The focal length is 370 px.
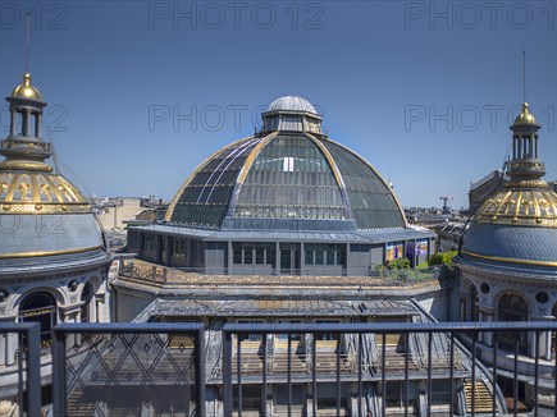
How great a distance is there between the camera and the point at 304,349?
65.5ft

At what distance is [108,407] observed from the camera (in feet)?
20.5

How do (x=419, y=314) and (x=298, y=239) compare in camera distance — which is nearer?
(x=419, y=314)

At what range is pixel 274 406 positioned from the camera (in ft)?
61.1

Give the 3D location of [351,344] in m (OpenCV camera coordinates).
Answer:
(3.90, 7.31, 20.14)

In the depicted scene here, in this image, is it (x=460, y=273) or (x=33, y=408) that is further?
(x=460, y=273)

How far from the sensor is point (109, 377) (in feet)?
20.0

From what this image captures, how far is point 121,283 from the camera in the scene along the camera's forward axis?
87.2ft

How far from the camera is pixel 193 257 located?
2909 centimetres

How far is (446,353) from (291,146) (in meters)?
22.3

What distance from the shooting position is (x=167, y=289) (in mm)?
24738

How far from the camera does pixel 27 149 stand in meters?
21.8

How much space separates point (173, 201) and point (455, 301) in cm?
2511

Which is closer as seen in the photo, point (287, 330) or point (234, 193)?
point (287, 330)

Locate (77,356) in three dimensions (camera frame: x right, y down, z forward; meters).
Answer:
(-8.65, 6.36, 16.02)

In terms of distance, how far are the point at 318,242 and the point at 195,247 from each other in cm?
949

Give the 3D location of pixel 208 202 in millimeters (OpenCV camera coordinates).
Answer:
(-6168, -505, 32676)

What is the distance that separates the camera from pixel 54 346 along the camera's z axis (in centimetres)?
548

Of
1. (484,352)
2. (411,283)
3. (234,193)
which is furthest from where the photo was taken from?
(234,193)

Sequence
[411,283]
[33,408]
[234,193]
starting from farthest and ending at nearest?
1. [234,193]
2. [411,283]
3. [33,408]

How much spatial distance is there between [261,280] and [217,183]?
37.9 feet

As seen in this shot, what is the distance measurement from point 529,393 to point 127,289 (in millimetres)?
25665

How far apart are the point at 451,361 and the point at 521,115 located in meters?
25.0
